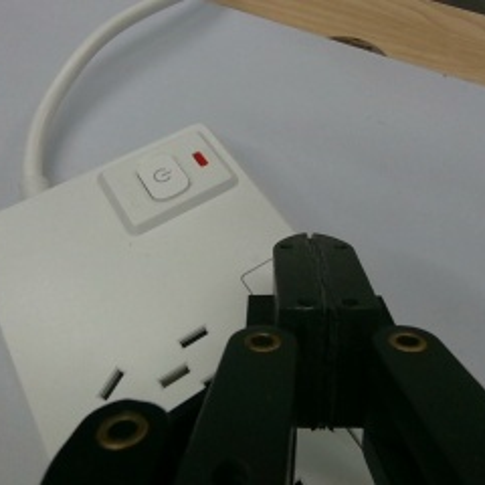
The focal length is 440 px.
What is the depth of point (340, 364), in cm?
7.9
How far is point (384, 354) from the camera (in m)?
0.069
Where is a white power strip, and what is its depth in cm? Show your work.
Pixel: (98, 294)
Edges: (7, 344), (284, 220)
Apparent span = √((284 - 7)² + (344 - 220)²) = 303 px
Actual span ≈ 8.3 cm
Distance from the camera = focal length · actual span / apparent span = 440 · 8.3 / 303 = 12.1 cm
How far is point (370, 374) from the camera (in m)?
0.074
